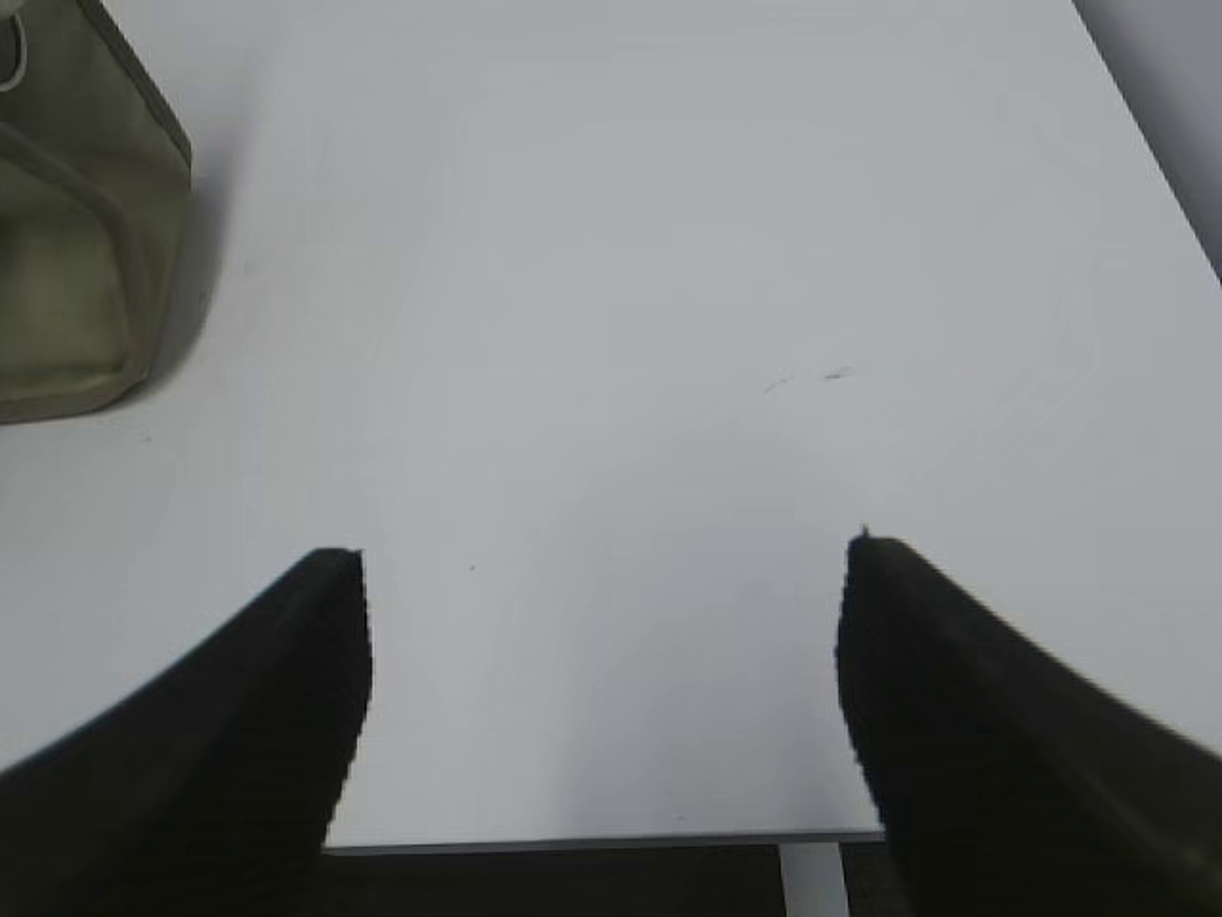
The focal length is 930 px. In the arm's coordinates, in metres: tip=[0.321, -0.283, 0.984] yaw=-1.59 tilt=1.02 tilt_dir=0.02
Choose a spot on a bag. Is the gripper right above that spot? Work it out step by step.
Bag: at (77, 249)
Spot straight below the gripper: (642, 885)
Gap right in the image ≈ -0.217 m
Gap up in the image ≈ 0.228 m
Image right, in the arm's axes = (cos(yaw), sin(yaw)) = (cos(-1.59), sin(-1.59)) = (-0.019, -1.000)
Image up, in the arm's axes = (-sin(yaw), cos(yaw)) = (1.000, -0.019)
Move = gap right * image right + gap up * image up = -0.217 * (-0.019, -1.000) + 0.228 * (1.000, -0.019) = (0.232, 0.213) m
Goal = tip + move = (0.321, -0.283) + (0.232, 0.213) = (0.553, -0.070) m
Length of the move = sqrt(0.232^2 + 0.213^2) = 0.315 m
Lined up (within 0.02 m)? 0.315 >= 0.02, so no
